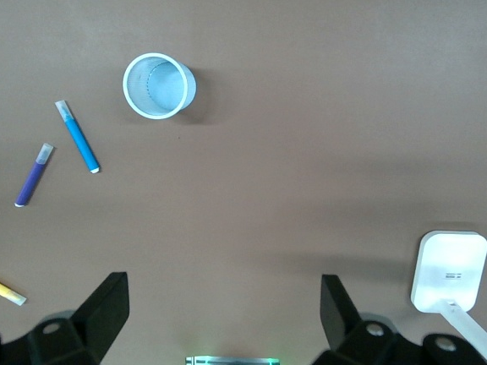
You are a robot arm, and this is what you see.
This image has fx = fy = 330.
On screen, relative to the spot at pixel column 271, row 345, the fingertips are higher.
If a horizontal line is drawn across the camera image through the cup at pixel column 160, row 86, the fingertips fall below it.
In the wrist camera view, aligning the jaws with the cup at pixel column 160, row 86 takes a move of 5.3 in to the left and 5.6 in up.
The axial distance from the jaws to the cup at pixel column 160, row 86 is 15.8 in.
